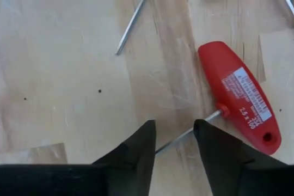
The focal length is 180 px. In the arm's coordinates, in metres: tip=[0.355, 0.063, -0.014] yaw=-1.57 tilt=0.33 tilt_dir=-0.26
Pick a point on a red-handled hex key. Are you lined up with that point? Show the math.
Red-handled hex key: at (240, 98)
Spot straight below the gripper: (178, 129)
Offset right in the picture ≈ 0.032 m
Offset up in the picture ≈ 0.020 m
Picture right, in the arm's axes = (cos(yaw), sin(yaw)) = (cos(-1.57), sin(-1.57)) = (0.001, -1.000)
Picture up, in the arm's axes = (-sin(yaw), cos(yaw)) = (1.000, 0.001)
Move = offset right × picture right + offset up × picture up = 0.032 × (0.001, -1.000) + 0.020 × (1.000, 0.001) = (0.020, -0.032) m
Target = tip + move = (0.355, 0.063) + (0.020, -0.032) = (0.375, 0.031) m
Length of the move = √(0.020² + (-0.032)²) = 0.038 m
Lined up (within 0.02 m)? 0.038 ≥ 0.02, so no
